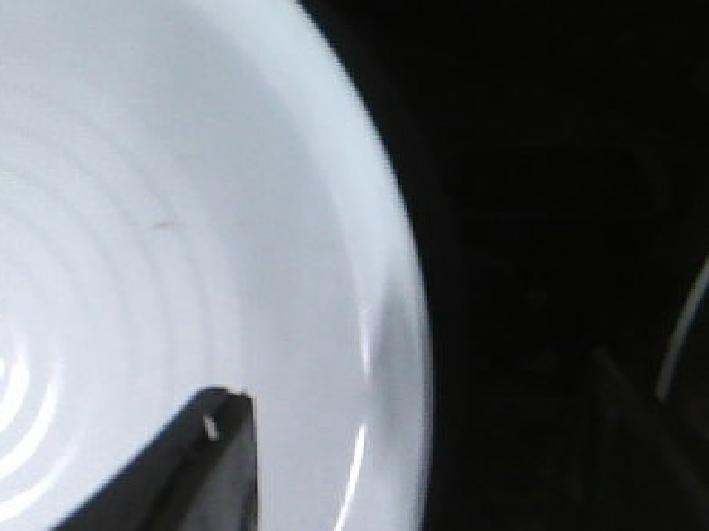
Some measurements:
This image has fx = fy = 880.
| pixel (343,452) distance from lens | 13.5 cm |
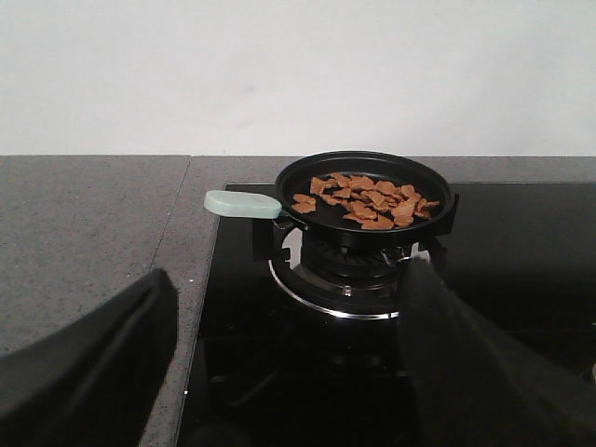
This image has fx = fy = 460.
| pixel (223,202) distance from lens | 34.4 cm |
